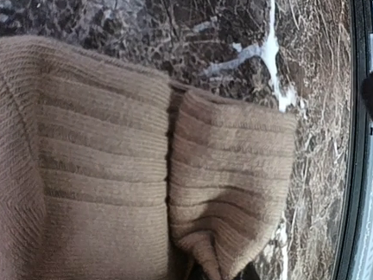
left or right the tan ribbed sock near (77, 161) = Left.
